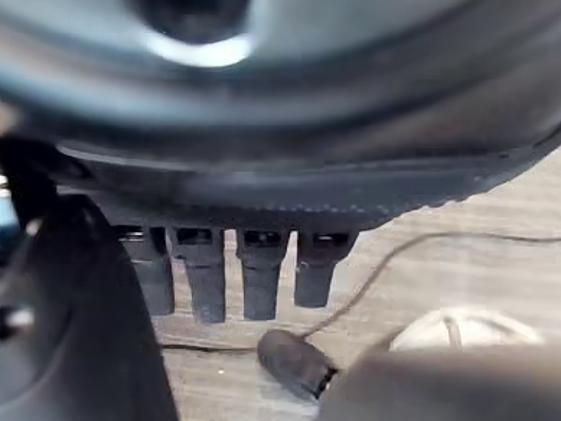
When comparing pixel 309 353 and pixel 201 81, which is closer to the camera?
pixel 201 81

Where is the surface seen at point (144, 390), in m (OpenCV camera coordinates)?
(-0.020, 0.026, 0.060)

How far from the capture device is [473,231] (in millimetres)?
669

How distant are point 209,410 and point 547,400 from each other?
2.059ft

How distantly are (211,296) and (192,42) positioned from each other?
0.340ft

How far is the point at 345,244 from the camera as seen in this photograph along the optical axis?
0.121 m

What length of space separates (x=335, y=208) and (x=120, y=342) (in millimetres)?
43

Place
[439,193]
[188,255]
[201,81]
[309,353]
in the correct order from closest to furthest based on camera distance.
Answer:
[201,81], [439,193], [188,255], [309,353]

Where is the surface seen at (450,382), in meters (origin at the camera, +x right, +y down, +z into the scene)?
(0.039, 0.040, 0.100)

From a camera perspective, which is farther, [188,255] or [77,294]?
[188,255]

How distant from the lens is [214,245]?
0.394 ft

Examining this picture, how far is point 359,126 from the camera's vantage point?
2.38 inches

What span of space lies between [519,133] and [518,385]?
5.3cm

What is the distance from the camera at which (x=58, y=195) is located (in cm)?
5.9

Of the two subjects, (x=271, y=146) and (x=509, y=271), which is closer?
(x=271, y=146)

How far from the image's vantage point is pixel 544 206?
0.671 metres

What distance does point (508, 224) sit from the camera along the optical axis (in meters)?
0.668

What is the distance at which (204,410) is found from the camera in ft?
2.062

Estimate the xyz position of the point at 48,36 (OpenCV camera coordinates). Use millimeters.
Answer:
(-24, -18, 46)

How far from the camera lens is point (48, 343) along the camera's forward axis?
0.047m

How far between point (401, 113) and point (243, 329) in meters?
0.629

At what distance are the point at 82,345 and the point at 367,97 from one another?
0.047 m

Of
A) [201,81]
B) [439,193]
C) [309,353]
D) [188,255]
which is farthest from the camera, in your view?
[309,353]
